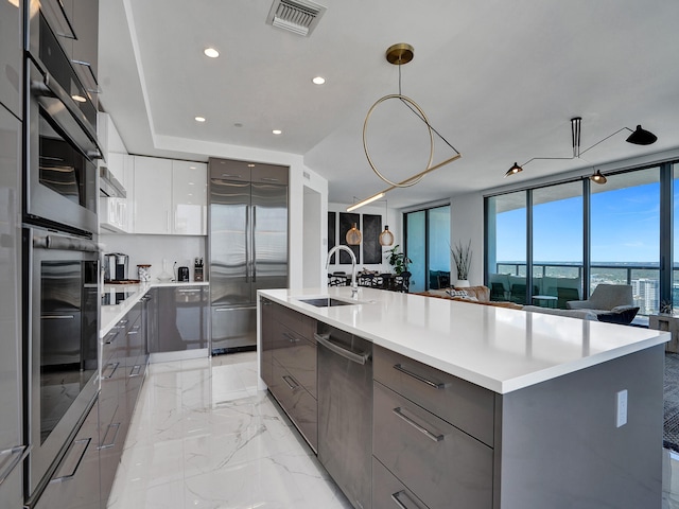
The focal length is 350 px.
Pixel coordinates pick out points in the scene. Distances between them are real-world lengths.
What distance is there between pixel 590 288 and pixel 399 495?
20.4ft

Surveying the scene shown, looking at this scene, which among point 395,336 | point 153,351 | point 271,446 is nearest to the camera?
point 395,336

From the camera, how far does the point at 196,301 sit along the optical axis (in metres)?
4.28

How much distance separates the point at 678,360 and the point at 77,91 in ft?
19.7

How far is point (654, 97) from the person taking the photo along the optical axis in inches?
131

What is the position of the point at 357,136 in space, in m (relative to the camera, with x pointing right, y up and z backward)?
(0.23, 1.55, -4.54)

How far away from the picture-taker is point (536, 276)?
6.89 meters

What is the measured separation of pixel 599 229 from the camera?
5797 mm

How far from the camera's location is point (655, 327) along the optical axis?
15.2ft

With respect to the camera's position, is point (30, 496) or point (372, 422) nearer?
point (30, 496)

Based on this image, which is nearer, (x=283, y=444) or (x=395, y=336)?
(x=395, y=336)

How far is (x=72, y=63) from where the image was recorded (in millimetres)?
1091

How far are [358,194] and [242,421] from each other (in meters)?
6.95

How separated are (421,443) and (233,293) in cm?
369

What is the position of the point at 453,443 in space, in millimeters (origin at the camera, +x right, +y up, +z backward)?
(337, -559, -1021)

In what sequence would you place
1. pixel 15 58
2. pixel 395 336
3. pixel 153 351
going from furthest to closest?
pixel 153 351 > pixel 395 336 > pixel 15 58

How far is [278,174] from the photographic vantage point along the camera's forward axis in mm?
4711

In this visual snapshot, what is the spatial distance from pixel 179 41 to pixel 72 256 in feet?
6.39

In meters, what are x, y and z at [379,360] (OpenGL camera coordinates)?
(0.16, -0.42, -1.38)

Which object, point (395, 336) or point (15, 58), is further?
point (395, 336)

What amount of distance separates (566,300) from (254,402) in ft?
19.5

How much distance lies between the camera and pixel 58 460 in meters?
0.94

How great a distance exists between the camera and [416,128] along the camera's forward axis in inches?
166
